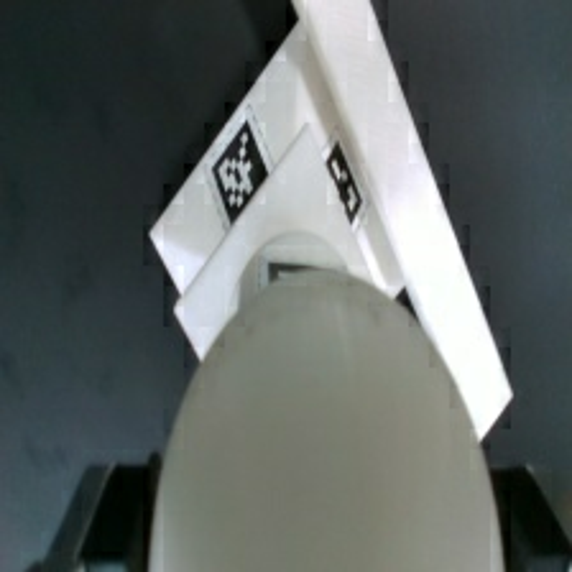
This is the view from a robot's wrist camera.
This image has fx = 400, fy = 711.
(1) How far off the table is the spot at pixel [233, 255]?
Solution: 2.4 inches
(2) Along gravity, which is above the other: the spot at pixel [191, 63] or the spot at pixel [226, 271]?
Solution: the spot at pixel [226, 271]
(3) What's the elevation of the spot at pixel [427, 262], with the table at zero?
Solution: 1.2 inches
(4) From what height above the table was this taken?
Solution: 7.6 inches
